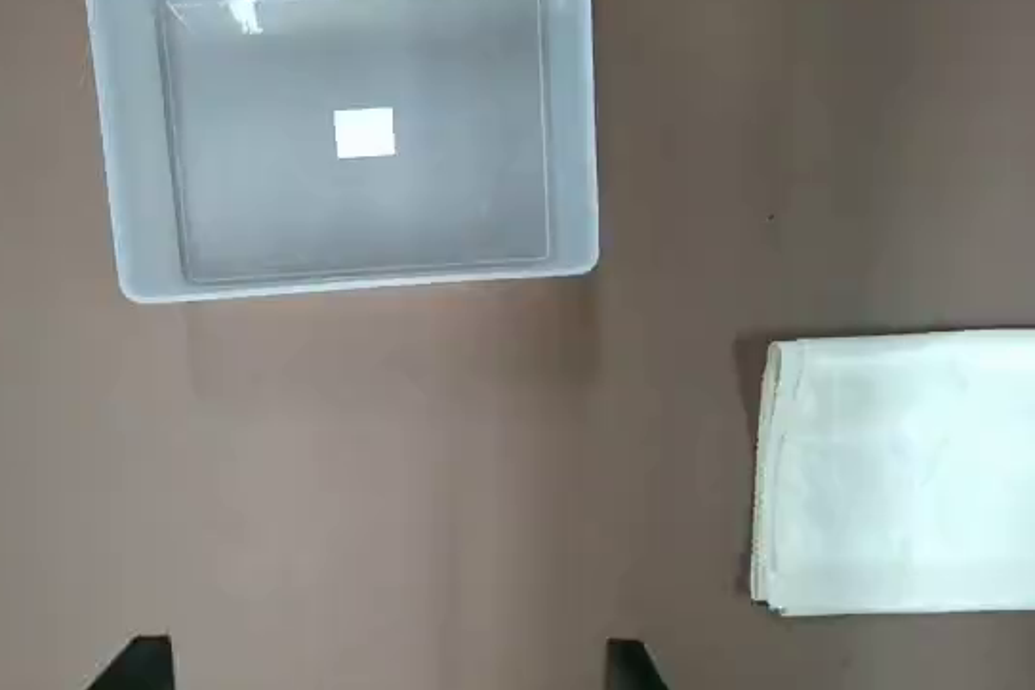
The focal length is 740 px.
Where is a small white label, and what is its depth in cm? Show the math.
Location: (365, 134)
Endpoints: (336, 134), (393, 131)
Apparent span = sqrt((393 - 336)**2 + (134 - 131)**2) = 57 px
Physical span ~ 4.5 cm
Distance from the camera = focal length * physical span / apparent span = 740 * 4.5 / 57 = 58.4 cm
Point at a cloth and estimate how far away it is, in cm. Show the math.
Location: (898, 443)
Endpoints: (895, 336), (895, 610)
Apparent span = 610 - 336 = 274 px
Physical span ~ 23.5 cm
Distance from the camera = focal length * physical span / apparent span = 740 * 23.5 / 274 = 63.5 cm
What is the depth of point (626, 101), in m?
0.576
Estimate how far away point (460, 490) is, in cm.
61.8
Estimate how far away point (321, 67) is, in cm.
57.0
